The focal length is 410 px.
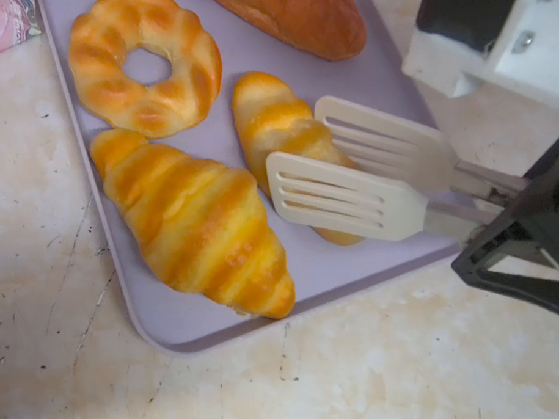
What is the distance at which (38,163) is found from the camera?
23.9cm

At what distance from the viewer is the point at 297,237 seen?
294 mm

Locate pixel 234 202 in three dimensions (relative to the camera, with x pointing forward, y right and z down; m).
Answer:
(0.228, -0.026, -0.003)

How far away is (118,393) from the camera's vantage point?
0.21 metres

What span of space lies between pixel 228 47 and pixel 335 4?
0.08 m

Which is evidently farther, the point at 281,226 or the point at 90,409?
the point at 281,226

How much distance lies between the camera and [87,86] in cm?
24.5

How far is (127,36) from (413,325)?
26.9cm

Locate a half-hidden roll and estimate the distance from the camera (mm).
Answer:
(270, 118), 282 mm

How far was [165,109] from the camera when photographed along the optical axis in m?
0.26

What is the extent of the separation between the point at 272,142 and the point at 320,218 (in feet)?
0.19

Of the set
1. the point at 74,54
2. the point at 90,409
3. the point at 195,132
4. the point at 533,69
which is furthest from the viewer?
the point at 195,132

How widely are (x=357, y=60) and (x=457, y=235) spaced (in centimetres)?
18.7

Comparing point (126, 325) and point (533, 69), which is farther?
point (126, 325)

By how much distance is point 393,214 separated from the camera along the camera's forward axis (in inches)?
9.67

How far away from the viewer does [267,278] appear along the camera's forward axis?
23.9cm

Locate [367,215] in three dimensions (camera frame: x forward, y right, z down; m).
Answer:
(0.252, 0.046, 0.004)

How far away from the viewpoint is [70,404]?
201 millimetres
